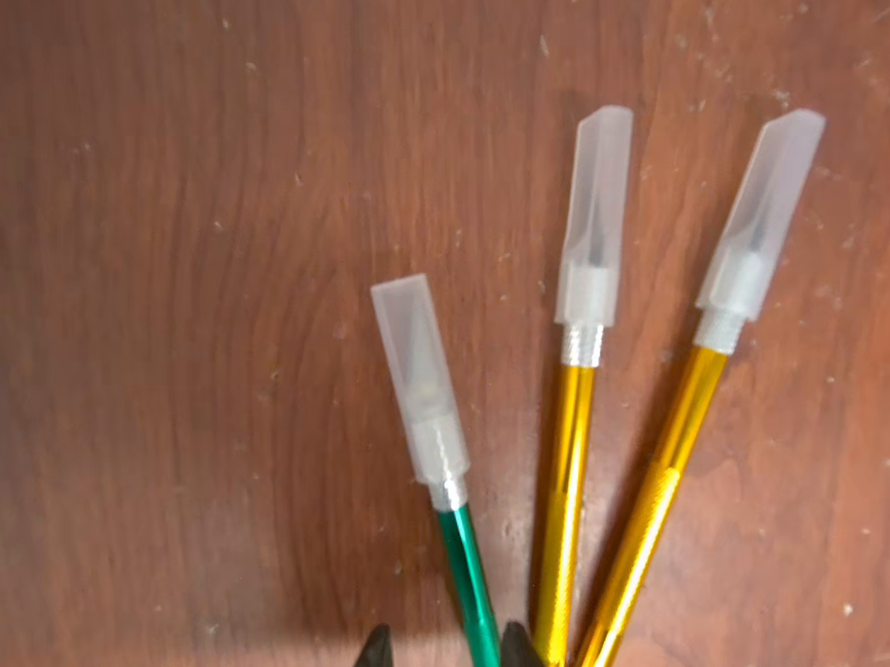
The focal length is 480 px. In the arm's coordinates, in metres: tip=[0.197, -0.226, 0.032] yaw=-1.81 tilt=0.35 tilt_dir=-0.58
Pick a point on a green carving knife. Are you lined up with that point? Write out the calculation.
Green carving knife: pixel (469, 578)
Where the gripper would land: (441, 580)
Offset right in the image ≈ 0.006 m
Offset up in the image ≈ 0.004 m
Image right, in the arm's axes = (cos(yaw), sin(yaw)) = (cos(-1.81), sin(-1.81)) = (-0.237, -0.972)
Image up, in the arm's axes = (-sin(yaw), cos(yaw)) = (0.972, -0.237)
Move = offset right × image right + offset up × image up = 0.006 × (-0.237, -0.972) + 0.004 × (0.972, -0.237) = (0.002, -0.007) m
Target = tip + move = (0.197, -0.226) + (0.002, -0.007) = (0.199, -0.233) m
Distance to move = √(0.002² + (-0.007)²) = 0.007 m
Lined up (within 0.02 m)? 0.007 < 0.02, so yes
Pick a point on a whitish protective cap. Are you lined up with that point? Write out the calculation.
Whitish protective cap: pixel (414, 365)
Where the gripper would land: (441, 580)
Offset right in the image ≈ -0.006 m
Offset up in the image ≈ 0.050 m
Image right, in the arm's axes = (cos(yaw), sin(yaw)) = (cos(-1.81), sin(-1.81)) = (-0.237, -0.972)
Image up, in the arm's axes = (-sin(yaw), cos(yaw)) = (0.972, -0.237)
Move = offset right × image right + offset up × image up = -0.006 × (-0.237, -0.972) + 0.050 × (0.972, -0.237) = (0.050, -0.006) m
Target = tip + move = (0.197, -0.226) + (0.050, -0.006) = (0.247, -0.232) m
Distance to move = √(0.050² + (-0.006)²) = 0.050 m
Lined up (within 0.02 m)? 0.050 ≥ 0.02, so no
